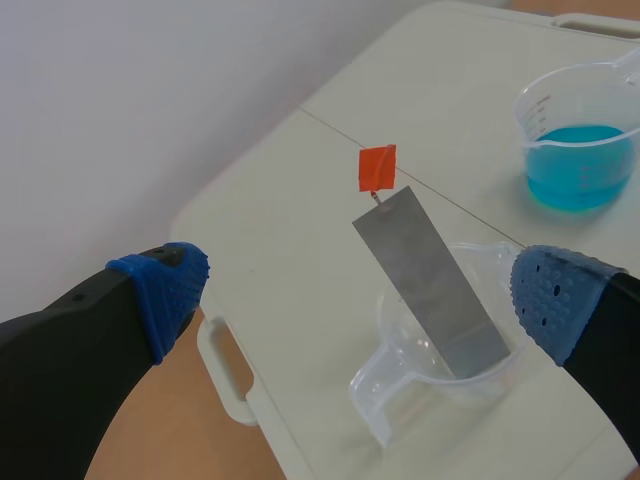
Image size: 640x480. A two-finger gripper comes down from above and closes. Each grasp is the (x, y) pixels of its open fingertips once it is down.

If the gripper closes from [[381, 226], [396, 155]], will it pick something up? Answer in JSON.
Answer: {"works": true}

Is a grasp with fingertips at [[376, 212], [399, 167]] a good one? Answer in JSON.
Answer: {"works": true}

